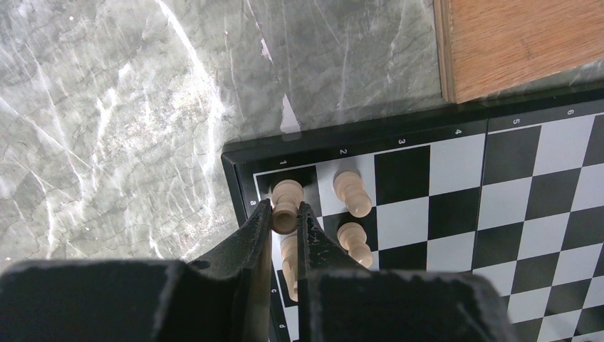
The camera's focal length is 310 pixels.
The estimated distance from the board at pixel 483,181 to the small light-tan wooden pawn at pixel 349,187 is eight centimetres.
